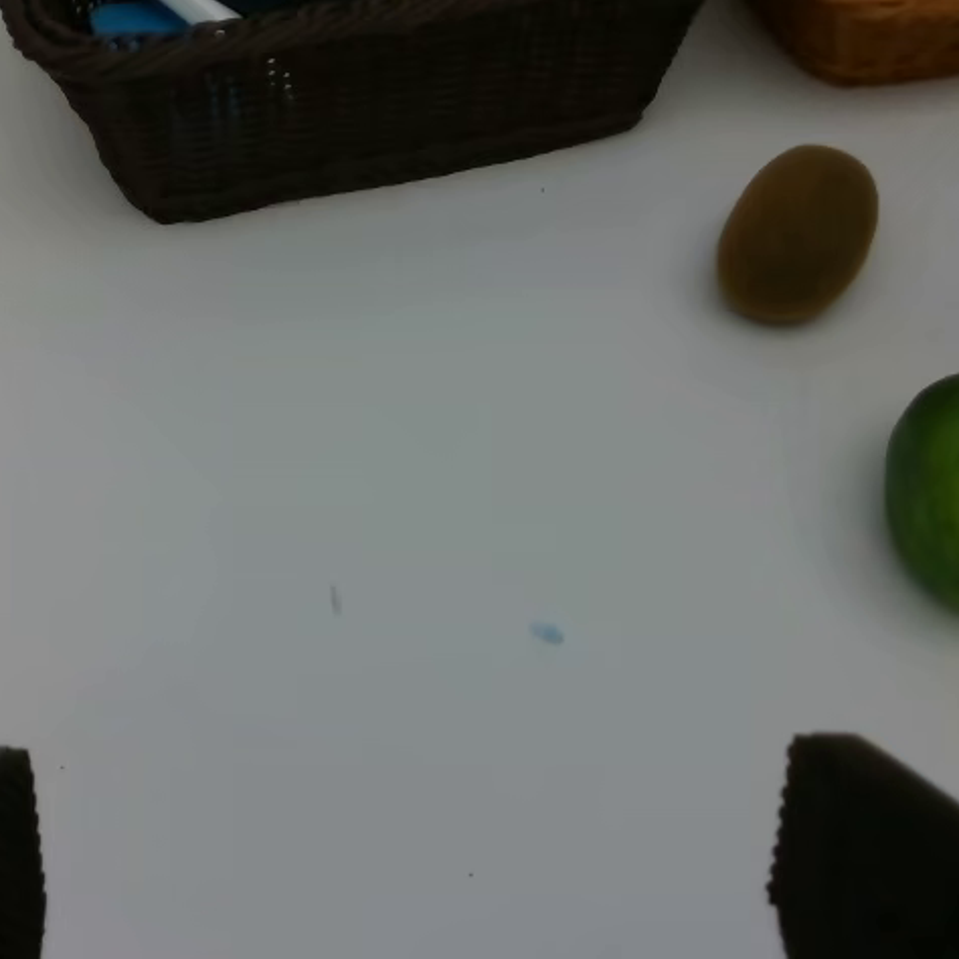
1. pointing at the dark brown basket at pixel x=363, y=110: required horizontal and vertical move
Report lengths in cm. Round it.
0 centimetres to the left; 2 centimetres up
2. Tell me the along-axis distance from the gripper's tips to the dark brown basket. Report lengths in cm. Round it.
41 centimetres
